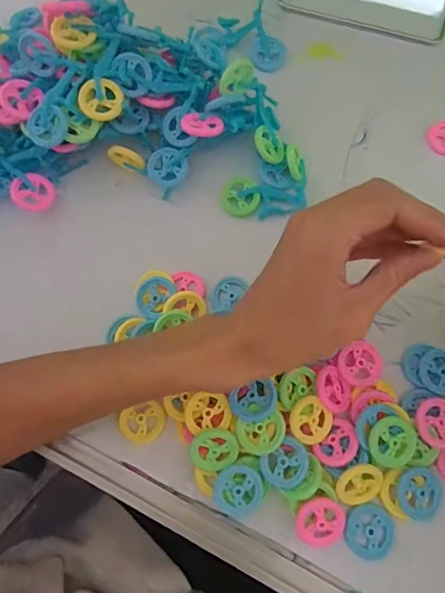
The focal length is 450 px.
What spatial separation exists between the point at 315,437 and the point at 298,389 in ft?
0.103

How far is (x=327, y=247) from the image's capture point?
0.221 m

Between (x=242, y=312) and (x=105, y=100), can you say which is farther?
(x=105, y=100)

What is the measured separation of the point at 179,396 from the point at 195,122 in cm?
18.8

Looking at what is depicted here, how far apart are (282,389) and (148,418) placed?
91 millimetres

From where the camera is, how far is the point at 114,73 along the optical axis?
31.0 cm

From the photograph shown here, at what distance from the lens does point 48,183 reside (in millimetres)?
353

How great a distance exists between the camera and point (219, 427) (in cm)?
29.1

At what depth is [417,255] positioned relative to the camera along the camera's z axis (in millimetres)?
232

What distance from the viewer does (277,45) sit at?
1.221ft

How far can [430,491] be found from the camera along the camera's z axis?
0.285m

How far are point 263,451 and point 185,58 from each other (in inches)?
11.20

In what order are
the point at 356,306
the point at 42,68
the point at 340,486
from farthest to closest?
the point at 42,68 → the point at 340,486 → the point at 356,306

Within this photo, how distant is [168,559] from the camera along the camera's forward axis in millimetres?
370

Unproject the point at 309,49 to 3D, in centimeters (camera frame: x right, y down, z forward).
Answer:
(7.6, -21.8, 37.9)

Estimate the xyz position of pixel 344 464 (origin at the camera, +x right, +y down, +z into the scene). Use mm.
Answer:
(76, 103, 285)

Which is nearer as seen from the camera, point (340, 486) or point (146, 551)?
point (340, 486)

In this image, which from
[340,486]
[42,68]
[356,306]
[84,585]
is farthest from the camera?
[84,585]

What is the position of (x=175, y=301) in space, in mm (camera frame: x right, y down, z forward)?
(-32, 3, 314)

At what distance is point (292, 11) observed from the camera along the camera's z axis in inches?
15.11

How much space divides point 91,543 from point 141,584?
4.9 centimetres

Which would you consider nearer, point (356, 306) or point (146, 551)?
point (356, 306)

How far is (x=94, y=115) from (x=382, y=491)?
0.311 metres
